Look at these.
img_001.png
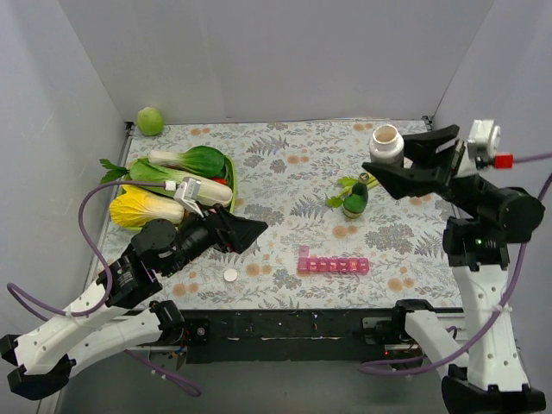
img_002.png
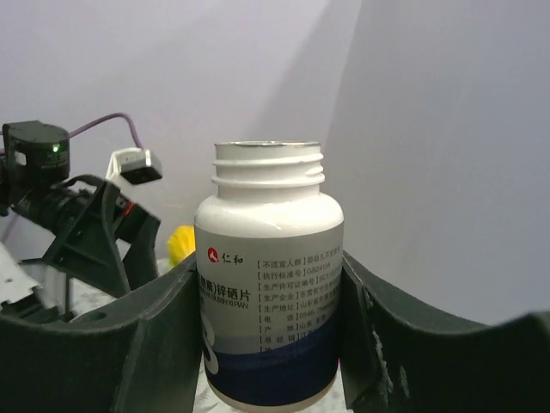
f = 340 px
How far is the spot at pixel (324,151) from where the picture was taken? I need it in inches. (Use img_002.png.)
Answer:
About 43.3 inches.
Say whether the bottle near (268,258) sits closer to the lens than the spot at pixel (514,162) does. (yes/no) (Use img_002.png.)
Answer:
Yes.
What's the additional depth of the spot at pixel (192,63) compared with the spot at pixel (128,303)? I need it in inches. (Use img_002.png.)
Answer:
About 28.1 inches.
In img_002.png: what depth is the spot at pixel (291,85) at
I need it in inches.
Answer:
About 36.8 inches.
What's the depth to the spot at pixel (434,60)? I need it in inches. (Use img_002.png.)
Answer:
About 29.0 inches.
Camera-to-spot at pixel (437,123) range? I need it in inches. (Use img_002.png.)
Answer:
About 29.2 inches.
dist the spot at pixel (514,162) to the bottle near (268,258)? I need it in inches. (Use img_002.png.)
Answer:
About 27.0 inches.
